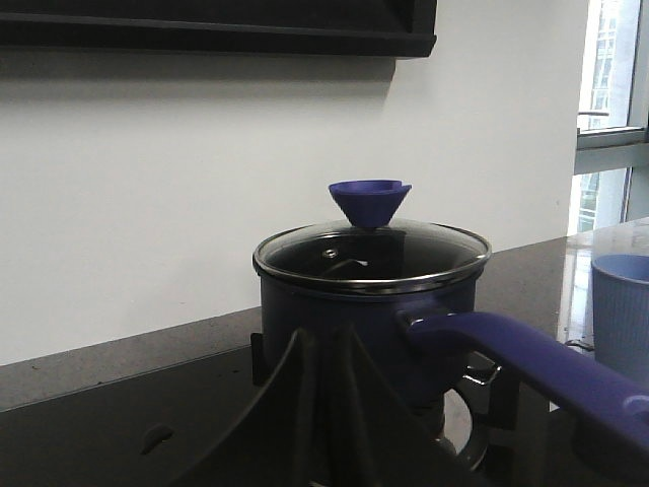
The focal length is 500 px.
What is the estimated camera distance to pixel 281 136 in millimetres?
597

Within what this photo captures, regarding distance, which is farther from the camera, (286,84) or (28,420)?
(286,84)

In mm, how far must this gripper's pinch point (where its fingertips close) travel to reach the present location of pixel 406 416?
41

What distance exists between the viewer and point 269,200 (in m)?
0.607

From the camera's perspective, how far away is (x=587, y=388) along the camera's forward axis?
191mm

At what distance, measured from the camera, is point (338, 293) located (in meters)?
0.297

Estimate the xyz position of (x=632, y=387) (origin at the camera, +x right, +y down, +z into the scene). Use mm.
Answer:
(112, 60, 183)

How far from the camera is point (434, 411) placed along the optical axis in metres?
0.362

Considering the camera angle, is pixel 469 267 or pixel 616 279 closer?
pixel 469 267

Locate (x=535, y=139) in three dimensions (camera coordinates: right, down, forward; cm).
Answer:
(35.2, -14.0, 84.0)

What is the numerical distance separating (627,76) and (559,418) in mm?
1639

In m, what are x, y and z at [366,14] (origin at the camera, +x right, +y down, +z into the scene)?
(0.047, -0.237, 0.572)

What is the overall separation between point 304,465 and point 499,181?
813 millimetres

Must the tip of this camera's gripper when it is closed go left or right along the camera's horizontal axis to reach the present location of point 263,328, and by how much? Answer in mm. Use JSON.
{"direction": "left", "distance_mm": 43}

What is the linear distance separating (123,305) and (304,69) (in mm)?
338

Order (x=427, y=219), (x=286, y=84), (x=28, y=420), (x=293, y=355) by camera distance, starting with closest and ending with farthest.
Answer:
(x=293, y=355)
(x=28, y=420)
(x=286, y=84)
(x=427, y=219)

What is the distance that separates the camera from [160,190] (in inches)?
21.21

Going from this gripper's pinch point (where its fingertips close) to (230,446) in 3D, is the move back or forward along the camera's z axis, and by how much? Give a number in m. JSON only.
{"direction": "back", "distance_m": 0.049}

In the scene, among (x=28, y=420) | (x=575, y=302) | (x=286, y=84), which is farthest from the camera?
(x=575, y=302)

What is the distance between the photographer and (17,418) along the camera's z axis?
1.389 ft

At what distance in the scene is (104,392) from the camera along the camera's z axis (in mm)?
457

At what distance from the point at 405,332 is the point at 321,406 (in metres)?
0.209

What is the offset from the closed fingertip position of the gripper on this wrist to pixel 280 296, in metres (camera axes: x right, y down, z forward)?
(-0.029, 0.014, 0.207)

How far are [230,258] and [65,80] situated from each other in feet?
0.826

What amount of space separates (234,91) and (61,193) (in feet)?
0.676

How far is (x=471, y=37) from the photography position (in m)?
0.719

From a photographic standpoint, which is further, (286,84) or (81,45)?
(286,84)
